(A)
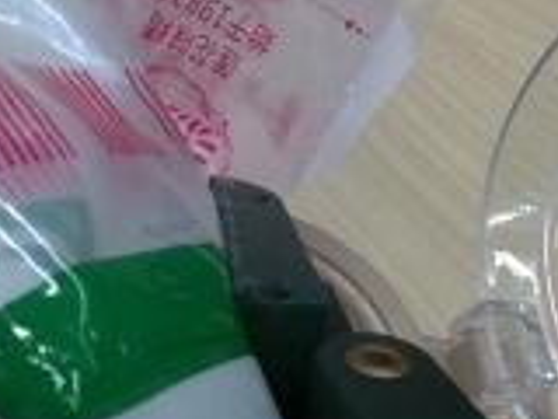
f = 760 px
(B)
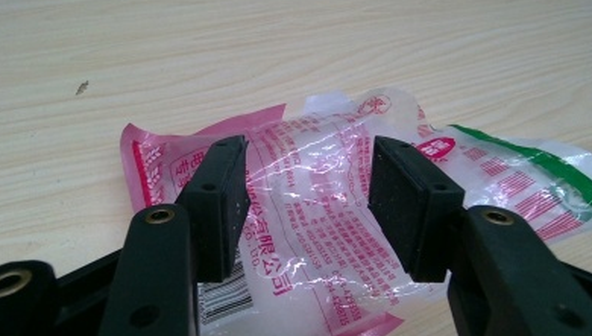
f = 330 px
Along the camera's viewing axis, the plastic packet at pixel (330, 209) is 0.16 meters out.
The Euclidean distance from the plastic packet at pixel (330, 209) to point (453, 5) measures 0.34 meters.
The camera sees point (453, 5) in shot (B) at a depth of 0.37 meters.
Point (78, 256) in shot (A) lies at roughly 0.07 meters from the camera.
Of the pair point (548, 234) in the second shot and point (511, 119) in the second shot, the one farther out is point (511, 119) in the second shot.
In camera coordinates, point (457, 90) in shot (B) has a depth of 0.28 meters.
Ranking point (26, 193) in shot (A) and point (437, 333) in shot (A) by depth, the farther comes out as point (437, 333) in shot (A).
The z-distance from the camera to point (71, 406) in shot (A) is 0.06 meters.
